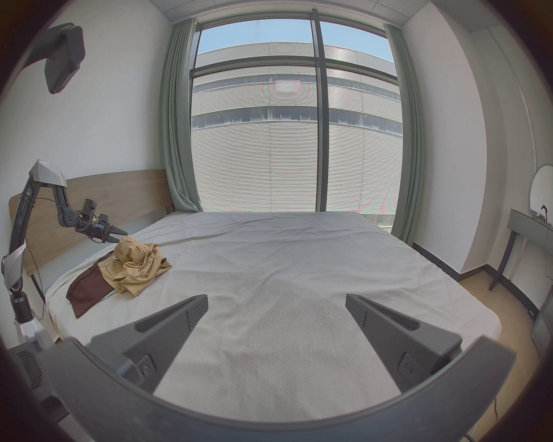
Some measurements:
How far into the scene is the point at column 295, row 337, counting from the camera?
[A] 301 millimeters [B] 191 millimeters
A
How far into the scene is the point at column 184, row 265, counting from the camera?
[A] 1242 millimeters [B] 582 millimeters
B
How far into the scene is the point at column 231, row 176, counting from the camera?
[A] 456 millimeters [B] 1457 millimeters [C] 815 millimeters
B
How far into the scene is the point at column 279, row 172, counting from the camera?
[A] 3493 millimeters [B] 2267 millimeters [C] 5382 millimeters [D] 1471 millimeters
D
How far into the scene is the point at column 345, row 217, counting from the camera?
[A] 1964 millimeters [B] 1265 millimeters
B
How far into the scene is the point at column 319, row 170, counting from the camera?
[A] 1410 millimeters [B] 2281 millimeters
A
